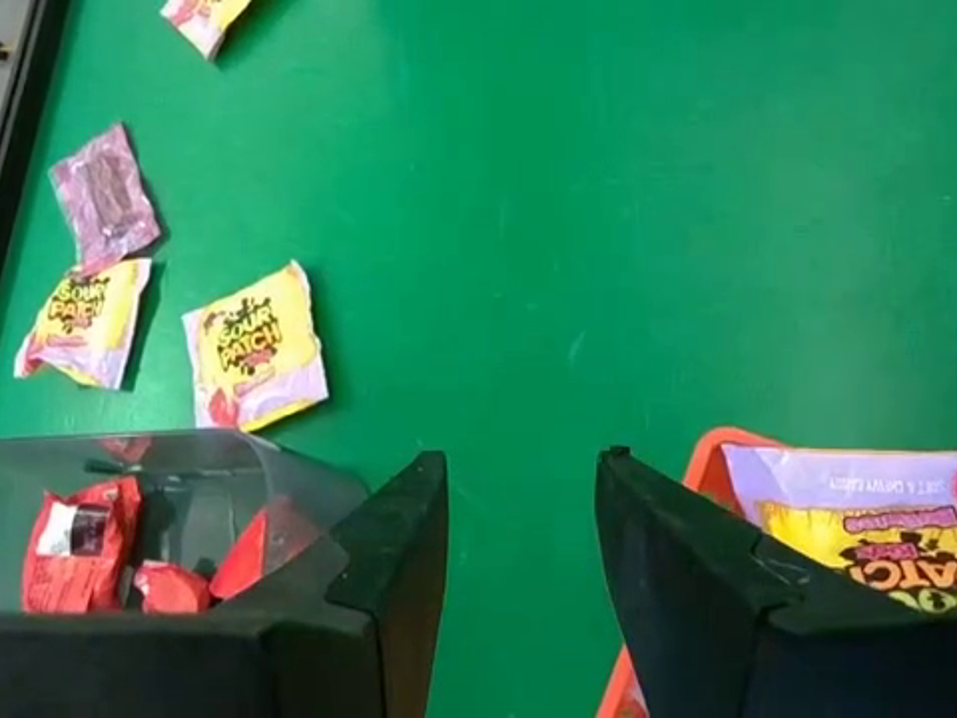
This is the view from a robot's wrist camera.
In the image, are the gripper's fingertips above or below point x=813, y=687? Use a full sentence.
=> In the image, the gripper's fingertips are above point x=813, y=687.
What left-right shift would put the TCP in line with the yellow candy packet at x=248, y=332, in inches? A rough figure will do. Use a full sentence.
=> The arm's lateral step to align the jaws with the yellow candy packet at x=248, y=332 is 5 inches left.
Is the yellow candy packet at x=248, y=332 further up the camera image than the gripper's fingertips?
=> Yes.
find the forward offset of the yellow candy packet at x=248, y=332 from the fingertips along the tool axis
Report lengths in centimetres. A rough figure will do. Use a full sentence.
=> For the fingertips to be even with the yellow candy packet at x=248, y=332, the arm must advance 22 centimetres.
